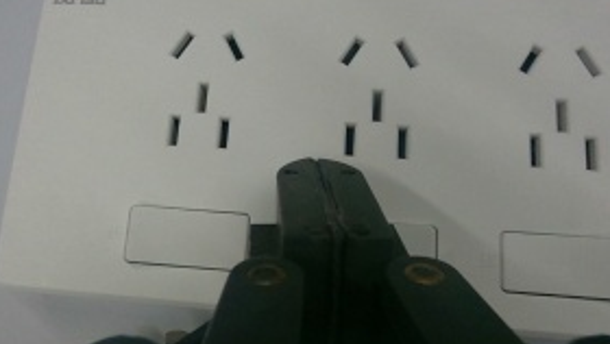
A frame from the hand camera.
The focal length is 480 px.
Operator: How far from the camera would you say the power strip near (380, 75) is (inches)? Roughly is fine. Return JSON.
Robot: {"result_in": 5}
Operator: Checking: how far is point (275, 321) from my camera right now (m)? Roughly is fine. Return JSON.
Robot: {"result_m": 0.06}
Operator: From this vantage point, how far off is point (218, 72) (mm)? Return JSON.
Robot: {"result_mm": 122}
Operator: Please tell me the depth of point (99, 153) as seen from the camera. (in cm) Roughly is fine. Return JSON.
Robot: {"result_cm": 12}
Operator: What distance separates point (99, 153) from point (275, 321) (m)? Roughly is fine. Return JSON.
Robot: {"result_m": 0.08}
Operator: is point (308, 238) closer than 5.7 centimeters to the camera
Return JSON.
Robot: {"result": false}
